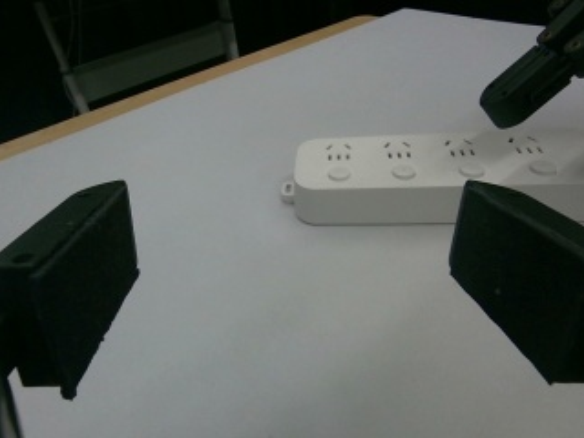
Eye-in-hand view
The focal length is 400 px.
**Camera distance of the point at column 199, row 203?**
approximately 0.321 m

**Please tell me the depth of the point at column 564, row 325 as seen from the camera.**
approximately 0.073 m

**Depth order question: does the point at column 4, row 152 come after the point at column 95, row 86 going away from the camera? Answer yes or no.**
no

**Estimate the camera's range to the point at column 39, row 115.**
approximately 1.938 m

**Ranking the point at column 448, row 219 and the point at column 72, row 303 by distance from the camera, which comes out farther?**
the point at column 448, row 219

